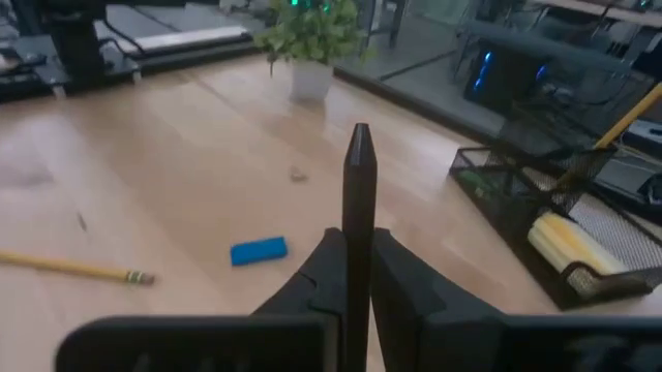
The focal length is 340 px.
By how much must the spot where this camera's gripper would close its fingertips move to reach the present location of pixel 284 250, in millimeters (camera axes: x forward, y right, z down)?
(195, -51, 42)

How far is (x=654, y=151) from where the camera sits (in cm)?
240.1

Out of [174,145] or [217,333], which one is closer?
[217,333]

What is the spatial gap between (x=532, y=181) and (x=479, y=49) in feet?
9.06

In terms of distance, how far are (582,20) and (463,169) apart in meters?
3.08

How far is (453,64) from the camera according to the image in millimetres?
3207

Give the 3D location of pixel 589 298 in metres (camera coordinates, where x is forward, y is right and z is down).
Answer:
(0.292, 0.229, 0.101)

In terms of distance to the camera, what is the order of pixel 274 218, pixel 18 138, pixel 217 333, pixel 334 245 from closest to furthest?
pixel 217 333
pixel 334 245
pixel 274 218
pixel 18 138

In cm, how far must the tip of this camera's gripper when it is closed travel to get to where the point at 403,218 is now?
26.6

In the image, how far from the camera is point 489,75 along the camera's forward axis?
270.9 cm

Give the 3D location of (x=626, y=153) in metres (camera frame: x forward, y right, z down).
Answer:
(2.433, 2.176, -0.219)

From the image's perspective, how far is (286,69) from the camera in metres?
0.66

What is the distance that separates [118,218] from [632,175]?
289.8 centimetres

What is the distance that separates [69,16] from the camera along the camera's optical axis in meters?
0.46

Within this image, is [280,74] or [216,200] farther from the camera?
[280,74]

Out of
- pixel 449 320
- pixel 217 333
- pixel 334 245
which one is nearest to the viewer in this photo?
pixel 217 333

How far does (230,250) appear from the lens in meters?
0.30

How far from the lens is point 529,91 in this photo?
2578 mm

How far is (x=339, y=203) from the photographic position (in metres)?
0.37

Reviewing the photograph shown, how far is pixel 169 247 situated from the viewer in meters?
0.30

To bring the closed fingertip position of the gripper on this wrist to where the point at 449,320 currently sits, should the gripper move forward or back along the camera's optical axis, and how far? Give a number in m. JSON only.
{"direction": "back", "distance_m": 0.055}

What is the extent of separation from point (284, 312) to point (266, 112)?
48.6 centimetres

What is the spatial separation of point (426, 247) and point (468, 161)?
137mm

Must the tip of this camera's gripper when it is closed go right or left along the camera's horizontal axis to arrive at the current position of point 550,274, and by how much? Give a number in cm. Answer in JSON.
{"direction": "right", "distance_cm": 19.6}

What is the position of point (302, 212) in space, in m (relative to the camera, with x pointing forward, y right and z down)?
(0.354, -0.029, 0.030)

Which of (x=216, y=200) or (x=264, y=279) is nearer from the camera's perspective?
(x=264, y=279)

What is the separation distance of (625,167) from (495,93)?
101.8 cm
